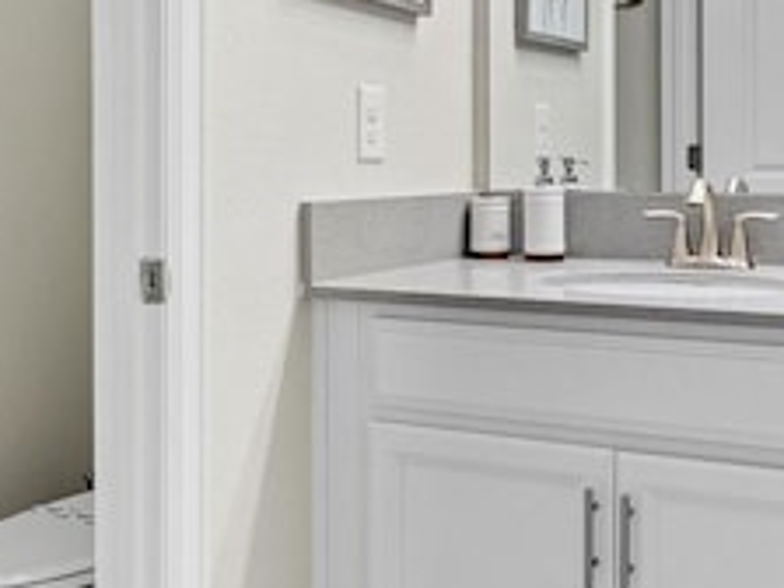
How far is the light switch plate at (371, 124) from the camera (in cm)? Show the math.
Edge pixels: (372, 82), (371, 164)
True span ≈ 12.8 cm
Apparent span = sqrt((372 - 371)^2 + (164 - 82)^2) = 82 px
Focal length ≈ 1140 px
Depth = focal length * true span / apparent span = 1140 * 12.8 / 82 = 178.0 cm
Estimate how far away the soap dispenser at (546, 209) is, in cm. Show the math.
Edge pixels: (544, 155), (544, 262)
True span ≈ 18.5 cm
Apparent span = 262 - 155 = 107 px
Depth = focal length * true span / apparent span = 1140 * 18.5 / 107 = 197.1 cm
